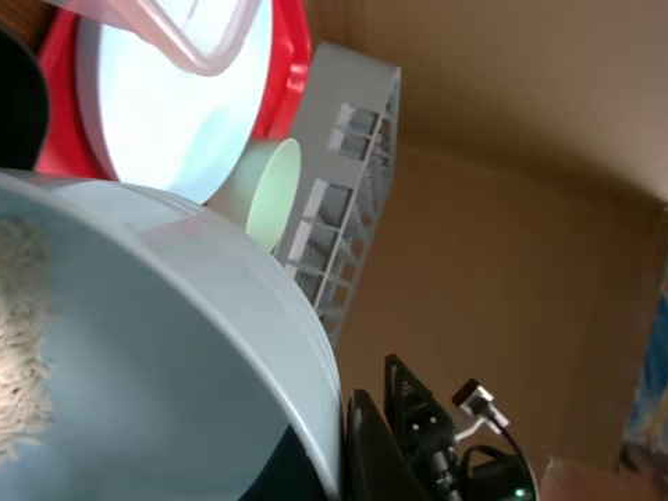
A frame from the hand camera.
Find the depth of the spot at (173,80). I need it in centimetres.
It's roughly 27.8 cm from the lens.
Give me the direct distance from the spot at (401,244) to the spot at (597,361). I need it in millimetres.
Best guess: 441 mm.
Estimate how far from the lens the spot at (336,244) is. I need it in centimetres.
It's 51.3 cm away.
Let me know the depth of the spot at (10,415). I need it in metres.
It's 0.116 m away.
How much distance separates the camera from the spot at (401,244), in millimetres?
The depth is 912 mm.
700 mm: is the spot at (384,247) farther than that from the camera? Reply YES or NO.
YES
